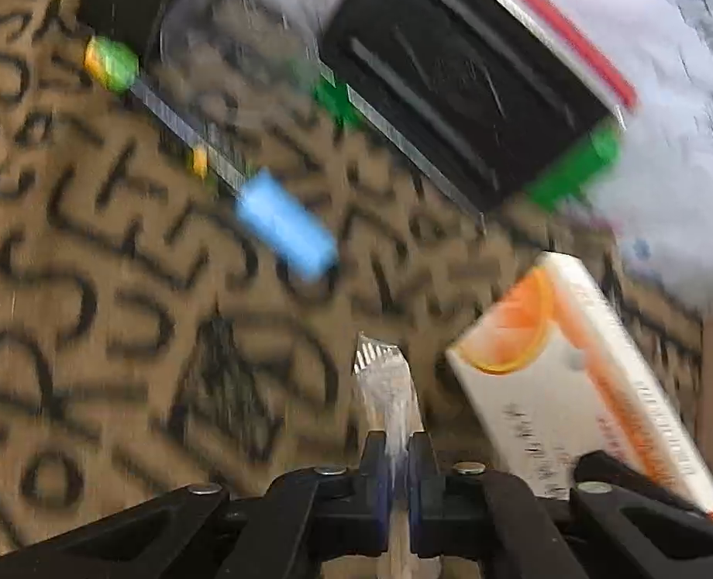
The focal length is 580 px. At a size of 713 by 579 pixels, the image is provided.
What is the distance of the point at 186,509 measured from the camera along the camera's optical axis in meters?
0.084

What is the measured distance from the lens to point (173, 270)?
0.673 ft

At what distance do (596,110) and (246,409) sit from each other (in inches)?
7.23

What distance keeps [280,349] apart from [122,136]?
0.350ft

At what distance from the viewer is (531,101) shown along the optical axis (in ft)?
0.764

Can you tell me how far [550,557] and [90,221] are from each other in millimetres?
188

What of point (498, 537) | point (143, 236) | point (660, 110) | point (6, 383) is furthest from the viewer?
point (660, 110)

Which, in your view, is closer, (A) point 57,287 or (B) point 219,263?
(A) point 57,287

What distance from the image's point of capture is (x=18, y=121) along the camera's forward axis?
19.1 cm

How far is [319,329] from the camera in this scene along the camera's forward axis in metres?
0.224

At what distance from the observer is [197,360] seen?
198mm

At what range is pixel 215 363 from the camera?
201 millimetres

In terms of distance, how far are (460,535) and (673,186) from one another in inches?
10.96

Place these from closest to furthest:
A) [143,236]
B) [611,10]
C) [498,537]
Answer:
[498,537]
[143,236]
[611,10]

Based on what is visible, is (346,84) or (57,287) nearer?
(57,287)

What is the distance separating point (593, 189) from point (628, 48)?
0.098m

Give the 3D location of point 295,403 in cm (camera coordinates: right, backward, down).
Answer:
(-2.3, -20.9, 4.2)

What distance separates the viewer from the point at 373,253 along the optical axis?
24.8cm

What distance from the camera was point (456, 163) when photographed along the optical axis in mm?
272

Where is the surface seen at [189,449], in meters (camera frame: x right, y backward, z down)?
(-0.058, -0.187, 0.054)

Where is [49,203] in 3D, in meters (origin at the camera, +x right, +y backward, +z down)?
(-0.113, -0.188, -0.032)

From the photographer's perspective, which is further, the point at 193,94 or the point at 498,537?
the point at 193,94

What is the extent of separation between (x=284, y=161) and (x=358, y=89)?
0.063 meters
